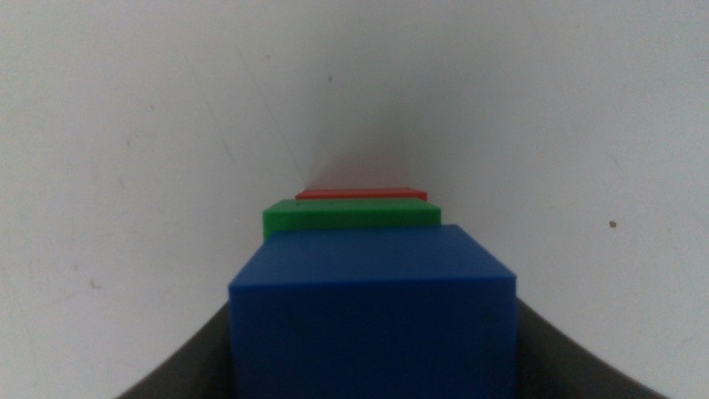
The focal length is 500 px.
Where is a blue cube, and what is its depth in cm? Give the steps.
Pixel: (372, 310)
Endpoints: (230, 311), (515, 311)
Size in the image = 515 - 230 = 285 px
Physical size: about 5.4 cm
Distance = focal length * physical size / size in the image = 500 * 5.4 / 285 = 9.5 cm
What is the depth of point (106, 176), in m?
0.232
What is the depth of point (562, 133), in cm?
23.6
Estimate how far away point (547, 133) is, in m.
0.236
